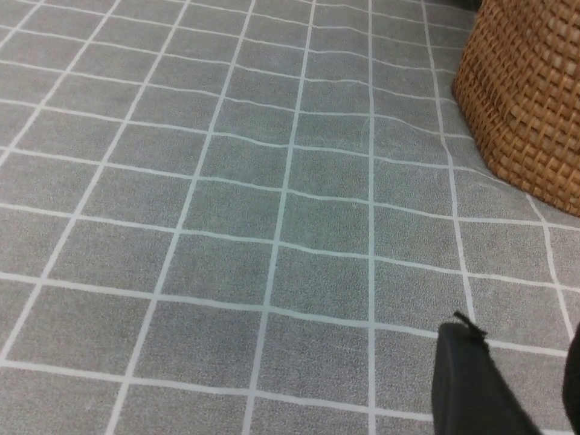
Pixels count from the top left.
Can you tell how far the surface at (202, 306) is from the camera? 220 mm
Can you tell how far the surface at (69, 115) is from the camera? 295 mm
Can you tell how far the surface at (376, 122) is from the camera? 332 mm
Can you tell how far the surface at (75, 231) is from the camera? 240 mm
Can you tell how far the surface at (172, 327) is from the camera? 211 mm
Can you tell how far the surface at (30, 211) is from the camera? 244 mm
